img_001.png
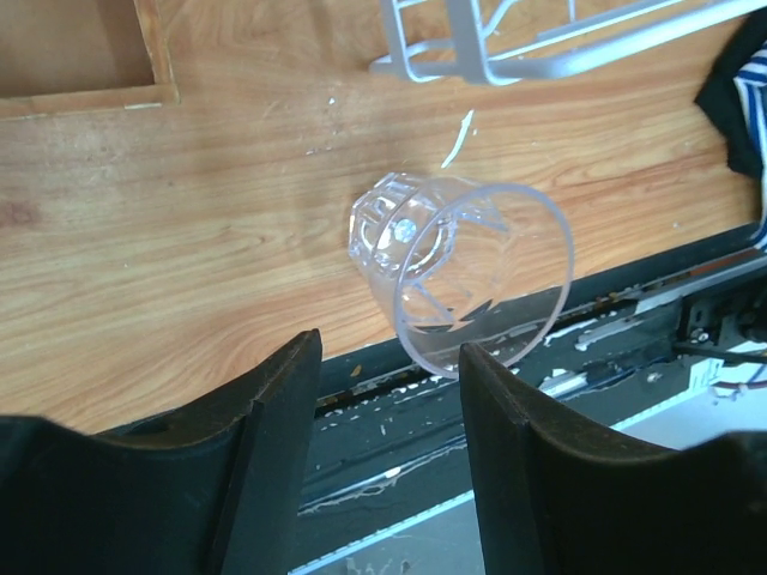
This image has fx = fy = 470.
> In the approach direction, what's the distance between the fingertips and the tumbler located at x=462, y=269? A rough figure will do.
~11 cm
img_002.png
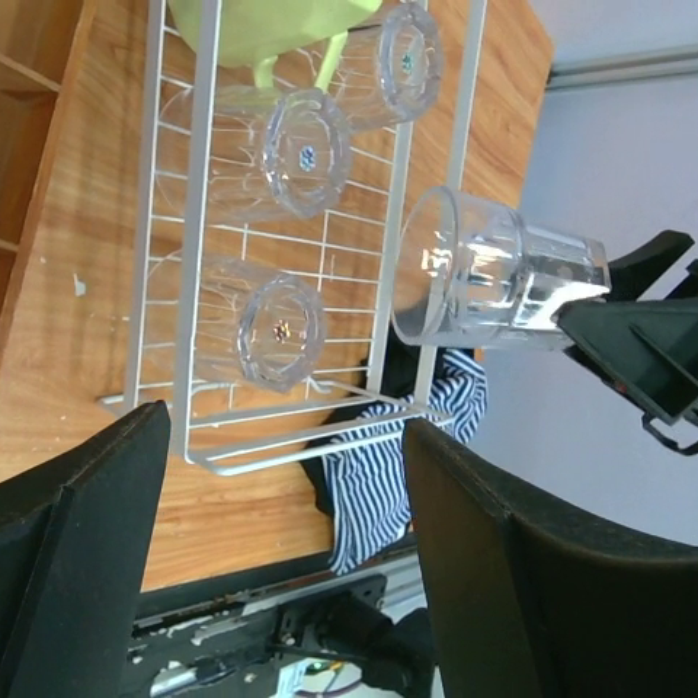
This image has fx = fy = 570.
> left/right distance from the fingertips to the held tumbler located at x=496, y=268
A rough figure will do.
right 10 cm
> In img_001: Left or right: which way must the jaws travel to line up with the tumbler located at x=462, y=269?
right
